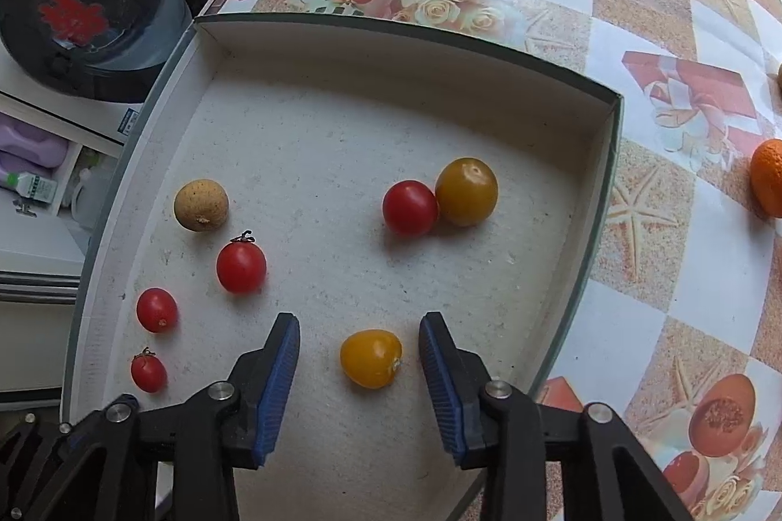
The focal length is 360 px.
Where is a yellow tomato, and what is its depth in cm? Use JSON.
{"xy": [371, 354], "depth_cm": 11.5}
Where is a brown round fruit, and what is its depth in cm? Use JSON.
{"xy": [200, 203], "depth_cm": 14.3}
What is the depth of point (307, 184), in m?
0.15
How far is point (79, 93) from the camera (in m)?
0.57
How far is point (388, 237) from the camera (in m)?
0.14
